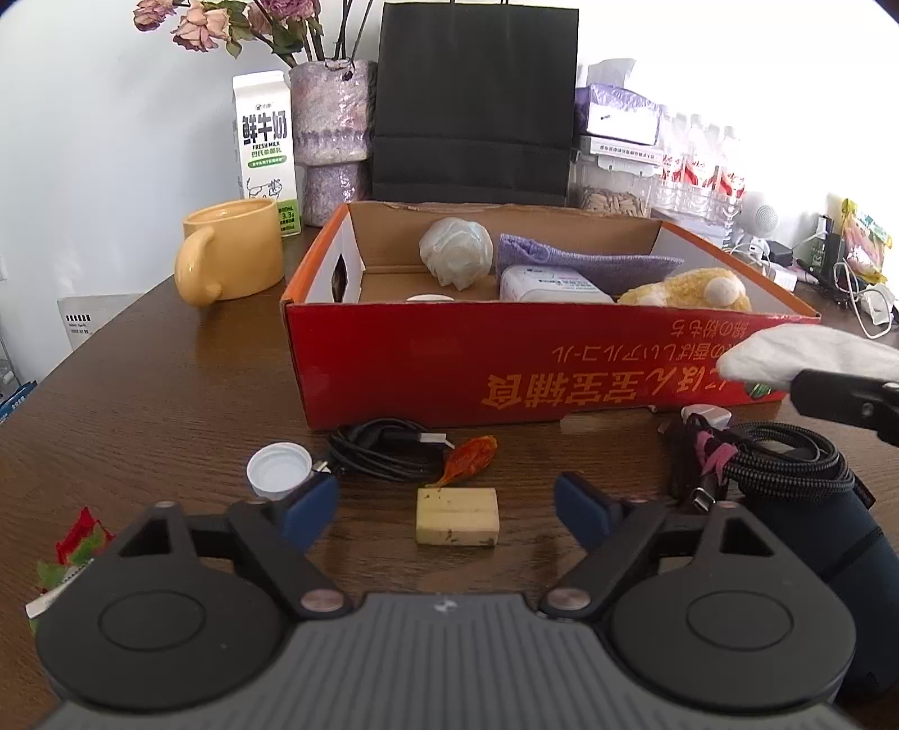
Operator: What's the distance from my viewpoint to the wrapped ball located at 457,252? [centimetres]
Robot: The camera is 32.6 cm from the wrapped ball located at 457,252.
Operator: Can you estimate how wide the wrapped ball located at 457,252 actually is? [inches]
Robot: Somewhere near 2.3 in.
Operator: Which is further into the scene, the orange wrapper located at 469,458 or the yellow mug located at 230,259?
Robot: The yellow mug, it's more distant.
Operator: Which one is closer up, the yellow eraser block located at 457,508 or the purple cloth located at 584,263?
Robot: It looks like the yellow eraser block is nearer.
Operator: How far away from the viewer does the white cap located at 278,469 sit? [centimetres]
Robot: Roughly 16.8 cm from the viewpoint.
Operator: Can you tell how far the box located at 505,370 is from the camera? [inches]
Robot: I'd say 7.4 in.
